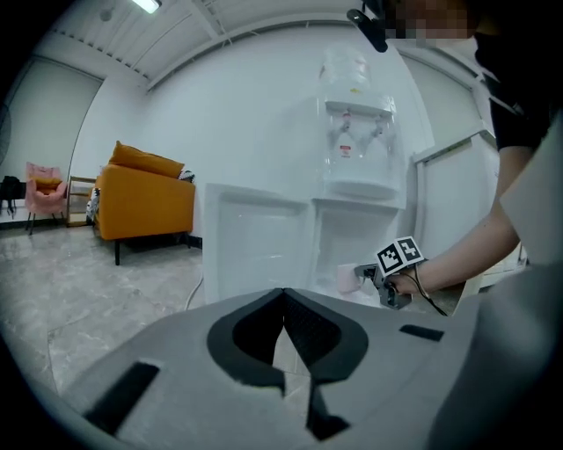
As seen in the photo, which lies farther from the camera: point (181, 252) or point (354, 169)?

Point (181, 252)

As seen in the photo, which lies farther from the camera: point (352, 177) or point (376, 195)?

Point (352, 177)

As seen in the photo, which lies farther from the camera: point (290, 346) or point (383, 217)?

Point (383, 217)

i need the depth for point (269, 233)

~35.9 centimeters

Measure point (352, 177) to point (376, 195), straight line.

~9.5 centimeters

